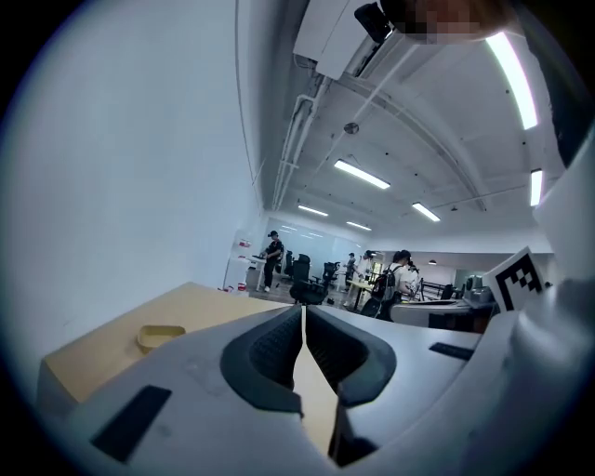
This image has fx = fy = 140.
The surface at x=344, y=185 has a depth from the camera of 4.17 m.
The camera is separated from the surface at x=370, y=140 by 2.22 m.
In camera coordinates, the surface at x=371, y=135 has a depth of 2.07 m.
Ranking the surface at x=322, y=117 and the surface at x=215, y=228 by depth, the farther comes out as the surface at x=322, y=117.
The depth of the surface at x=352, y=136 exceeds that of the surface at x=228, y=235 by 0.58 m.
